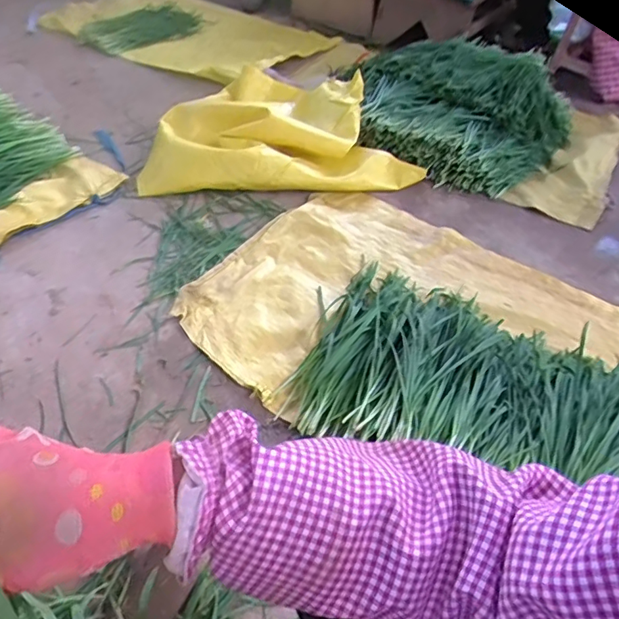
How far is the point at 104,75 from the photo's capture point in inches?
64.54

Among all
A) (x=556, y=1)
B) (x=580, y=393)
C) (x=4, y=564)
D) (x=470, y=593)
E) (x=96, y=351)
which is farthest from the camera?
(x=556, y=1)

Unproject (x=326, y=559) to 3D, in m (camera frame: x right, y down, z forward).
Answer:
(0.010, 0.140, 0.291)

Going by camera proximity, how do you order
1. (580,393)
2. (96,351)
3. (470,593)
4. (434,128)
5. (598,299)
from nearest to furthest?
1. (470,593)
2. (580,393)
3. (96,351)
4. (598,299)
5. (434,128)

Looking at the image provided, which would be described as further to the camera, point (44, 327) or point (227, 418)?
point (44, 327)

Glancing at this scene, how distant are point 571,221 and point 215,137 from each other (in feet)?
2.864

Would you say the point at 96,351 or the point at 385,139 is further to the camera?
the point at 385,139

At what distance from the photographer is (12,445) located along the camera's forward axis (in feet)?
0.872

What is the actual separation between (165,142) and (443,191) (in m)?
0.662

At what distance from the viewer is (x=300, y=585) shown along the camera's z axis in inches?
11.76

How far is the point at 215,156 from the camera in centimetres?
117.3

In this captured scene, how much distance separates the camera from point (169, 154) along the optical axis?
120.1 centimetres

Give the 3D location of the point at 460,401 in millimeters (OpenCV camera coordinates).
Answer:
(230, 140, 790)

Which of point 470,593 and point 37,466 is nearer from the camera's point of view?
point 37,466

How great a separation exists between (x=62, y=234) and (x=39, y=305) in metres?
0.205

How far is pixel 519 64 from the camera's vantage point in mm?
1328

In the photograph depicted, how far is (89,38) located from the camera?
1745mm

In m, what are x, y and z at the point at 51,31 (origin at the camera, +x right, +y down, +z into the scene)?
(-0.908, -0.978, 1.835)

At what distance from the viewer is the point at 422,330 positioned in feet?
2.827

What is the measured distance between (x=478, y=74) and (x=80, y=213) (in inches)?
40.50

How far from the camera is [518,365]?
853 millimetres

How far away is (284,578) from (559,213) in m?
1.205

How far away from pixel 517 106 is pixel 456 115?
0.144 metres
